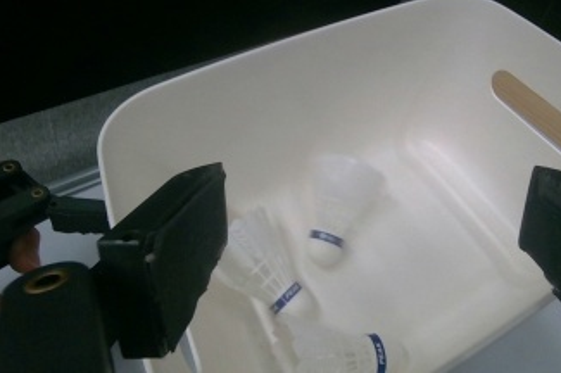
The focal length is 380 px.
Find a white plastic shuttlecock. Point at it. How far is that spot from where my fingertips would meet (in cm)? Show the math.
Where the fingertips would meet: at (365, 187), depth ≈ 11.2 cm
White plastic shuttlecock: at (347, 180), depth ≈ 33.7 cm
Forward = object depth - fingertip depth = 33.7 - 11.2 = 22.5 cm
Right of the fingertips ≈ 0.2 cm
Down from the fingertips ≈ 0.7 cm
Straight-line distance = sqrt(forward^2 + right^2 + down^2) = sqrt(22.5^2 + 0.2^2 + 0.7^2) = 22.5 cm
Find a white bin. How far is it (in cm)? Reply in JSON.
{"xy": [370, 90], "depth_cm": 29.4}
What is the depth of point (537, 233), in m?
0.087
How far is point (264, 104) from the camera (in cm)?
24.9
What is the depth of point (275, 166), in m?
0.299
